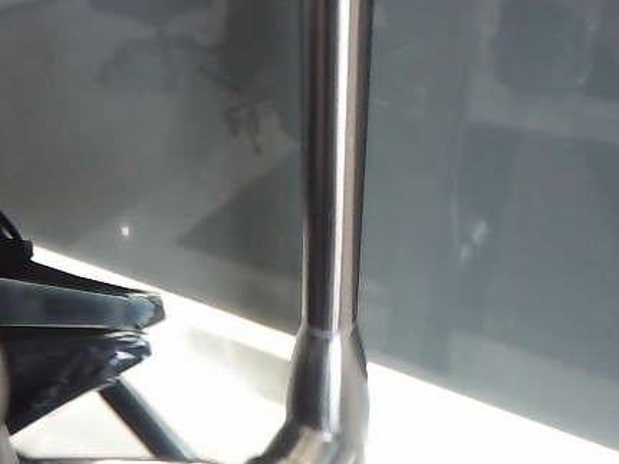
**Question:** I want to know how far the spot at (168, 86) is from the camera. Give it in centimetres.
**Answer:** 35

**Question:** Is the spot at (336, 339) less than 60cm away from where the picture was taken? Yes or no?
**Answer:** yes

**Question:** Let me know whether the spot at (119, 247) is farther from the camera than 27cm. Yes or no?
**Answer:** yes

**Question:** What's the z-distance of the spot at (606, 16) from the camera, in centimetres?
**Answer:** 24

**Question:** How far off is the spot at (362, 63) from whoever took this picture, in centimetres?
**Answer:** 22

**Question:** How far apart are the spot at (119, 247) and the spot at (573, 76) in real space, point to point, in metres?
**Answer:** 0.30

